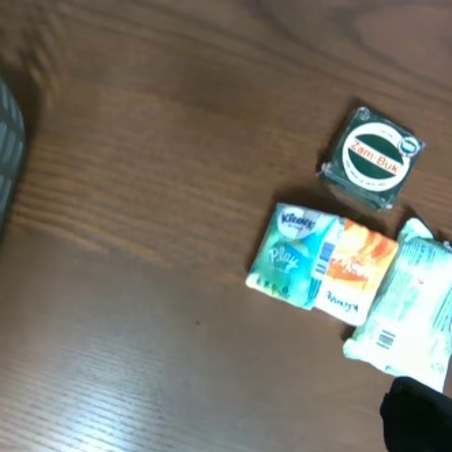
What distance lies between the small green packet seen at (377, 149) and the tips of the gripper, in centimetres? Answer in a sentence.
The small green packet seen at (377, 149) sits 33.4 cm from the gripper's fingertips.
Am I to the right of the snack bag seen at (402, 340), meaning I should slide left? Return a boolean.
false
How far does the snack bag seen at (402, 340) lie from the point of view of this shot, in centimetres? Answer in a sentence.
The z-distance from the camera to the snack bag seen at (402, 340) is 34.7 cm.
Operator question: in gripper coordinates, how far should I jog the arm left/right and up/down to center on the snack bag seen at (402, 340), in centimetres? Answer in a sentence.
The alignment correction needed for the snack bag seen at (402, 340) in the end effector's frame is 18.7 cm right and 14.7 cm down.
